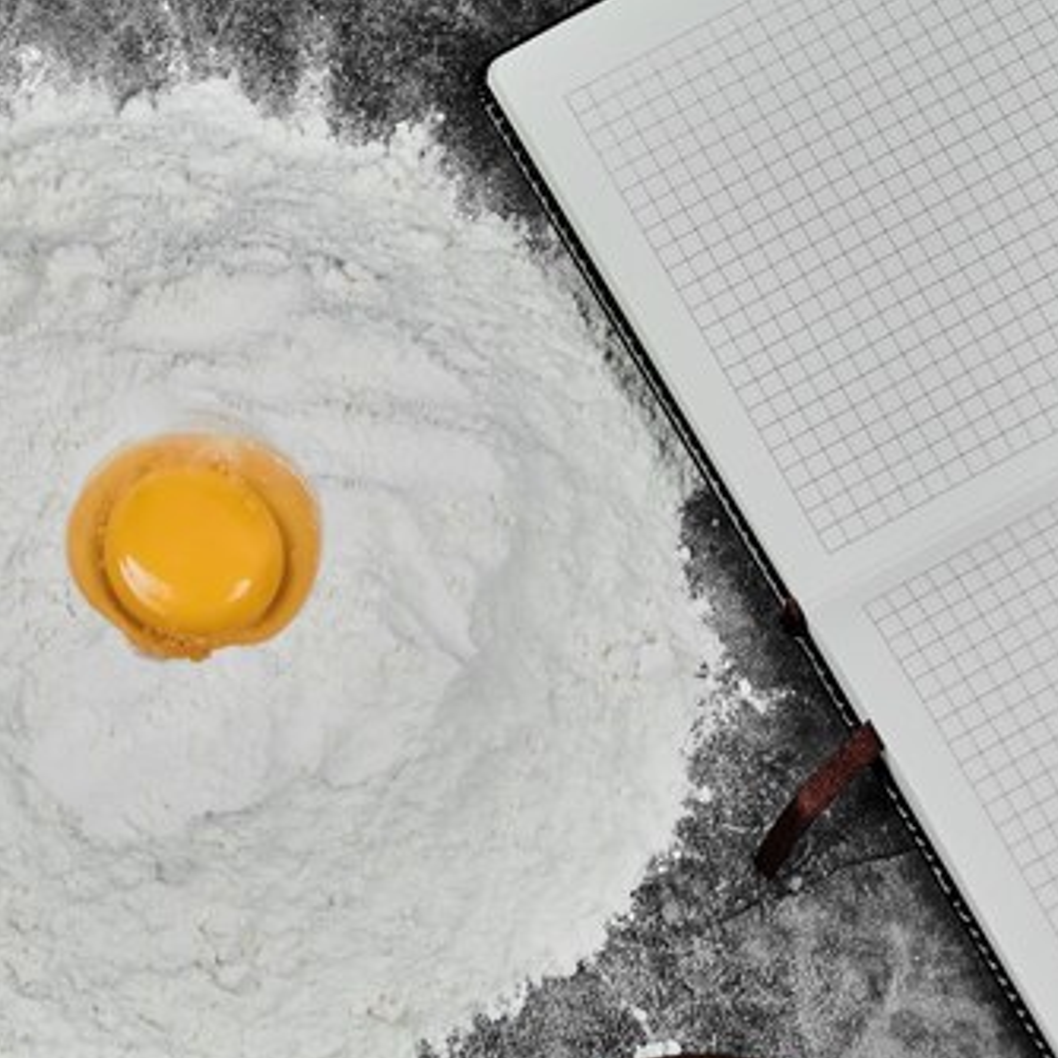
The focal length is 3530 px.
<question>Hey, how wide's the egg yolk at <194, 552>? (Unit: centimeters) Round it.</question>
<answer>4 centimeters</answer>
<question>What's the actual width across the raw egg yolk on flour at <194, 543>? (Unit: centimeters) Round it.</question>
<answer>6 centimeters</answer>
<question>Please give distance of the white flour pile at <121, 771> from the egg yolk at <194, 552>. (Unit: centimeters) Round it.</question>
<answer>6 centimeters</answer>
